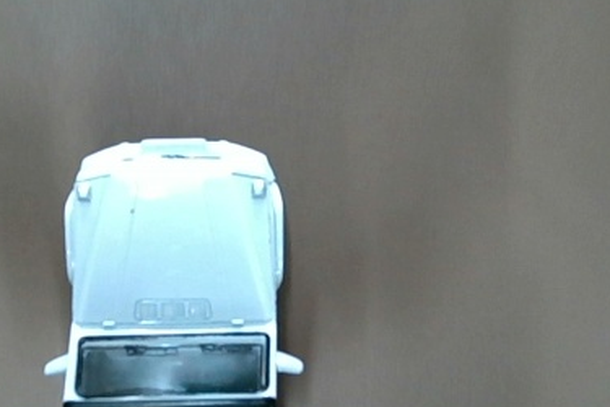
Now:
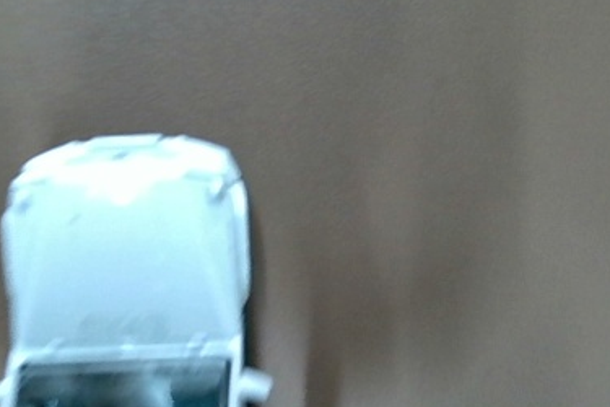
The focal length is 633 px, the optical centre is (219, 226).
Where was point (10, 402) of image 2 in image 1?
moved
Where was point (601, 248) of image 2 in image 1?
out of view
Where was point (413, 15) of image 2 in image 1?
[457, 399]
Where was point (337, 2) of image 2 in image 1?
[394, 386]
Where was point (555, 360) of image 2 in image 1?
out of view
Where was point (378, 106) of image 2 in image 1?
out of view
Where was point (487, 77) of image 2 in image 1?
out of view
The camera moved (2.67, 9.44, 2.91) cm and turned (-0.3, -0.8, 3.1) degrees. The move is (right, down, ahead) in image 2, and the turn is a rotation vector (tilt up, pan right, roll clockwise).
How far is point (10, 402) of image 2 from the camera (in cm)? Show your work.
In image 1: it moved, so can't triangulate
Estimated depth ≈ 12.1 cm
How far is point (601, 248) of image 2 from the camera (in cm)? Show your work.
In image 1: out of view, so can't triangulate
Estimated depth ≈ 15.6 cm
